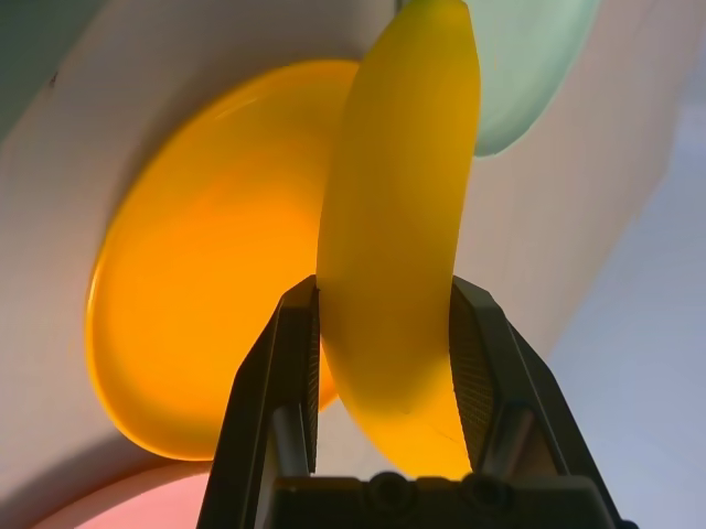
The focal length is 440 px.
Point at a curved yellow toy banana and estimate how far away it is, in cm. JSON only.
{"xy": [395, 192], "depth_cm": 10.2}
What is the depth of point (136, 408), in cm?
18.6
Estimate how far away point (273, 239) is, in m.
0.21
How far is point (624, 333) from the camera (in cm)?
67.1
